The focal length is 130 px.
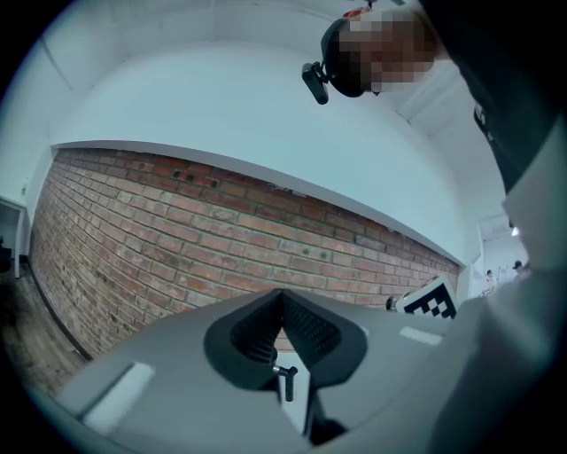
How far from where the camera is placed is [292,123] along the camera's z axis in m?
0.483

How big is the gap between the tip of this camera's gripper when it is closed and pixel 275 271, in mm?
410

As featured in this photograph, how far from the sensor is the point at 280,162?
1.420ft

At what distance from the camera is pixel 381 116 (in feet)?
2.377

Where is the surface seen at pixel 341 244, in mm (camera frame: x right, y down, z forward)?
(267, 81, 585)

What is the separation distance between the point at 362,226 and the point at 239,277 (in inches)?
24.50

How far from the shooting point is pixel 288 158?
0.444m

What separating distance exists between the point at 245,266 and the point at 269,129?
536mm

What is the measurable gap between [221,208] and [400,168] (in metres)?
0.995

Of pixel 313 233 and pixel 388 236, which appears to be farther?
pixel 388 236

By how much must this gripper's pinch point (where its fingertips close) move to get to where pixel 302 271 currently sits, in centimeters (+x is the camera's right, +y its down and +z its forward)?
(6.9, 12.9, 41.3)

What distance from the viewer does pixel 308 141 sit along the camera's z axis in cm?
48.1

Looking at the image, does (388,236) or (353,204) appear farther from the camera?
(388,236)

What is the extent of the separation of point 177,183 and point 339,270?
0.805 meters

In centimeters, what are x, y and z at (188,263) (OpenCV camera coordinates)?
(-35.6, 13.9, 43.2)

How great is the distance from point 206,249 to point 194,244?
0.054m

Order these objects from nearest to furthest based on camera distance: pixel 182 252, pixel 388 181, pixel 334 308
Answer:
1. pixel 334 308
2. pixel 182 252
3. pixel 388 181

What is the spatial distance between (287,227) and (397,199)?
58.1 cm

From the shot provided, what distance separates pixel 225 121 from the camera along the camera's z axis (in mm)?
418

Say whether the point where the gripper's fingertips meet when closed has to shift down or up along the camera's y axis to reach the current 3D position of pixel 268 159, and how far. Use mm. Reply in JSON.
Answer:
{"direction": "up", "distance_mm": 283}

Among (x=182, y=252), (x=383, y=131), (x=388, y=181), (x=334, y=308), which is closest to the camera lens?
(x=334, y=308)

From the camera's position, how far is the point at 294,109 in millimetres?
506

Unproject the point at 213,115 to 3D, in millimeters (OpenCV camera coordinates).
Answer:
(-279, -447, 412)

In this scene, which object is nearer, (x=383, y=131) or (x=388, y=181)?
(x=388, y=181)

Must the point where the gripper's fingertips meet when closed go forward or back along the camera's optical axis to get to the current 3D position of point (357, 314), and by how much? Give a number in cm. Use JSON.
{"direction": "back", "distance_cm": 5.2}

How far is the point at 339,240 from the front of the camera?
58.6cm

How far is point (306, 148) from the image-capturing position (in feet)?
1.546
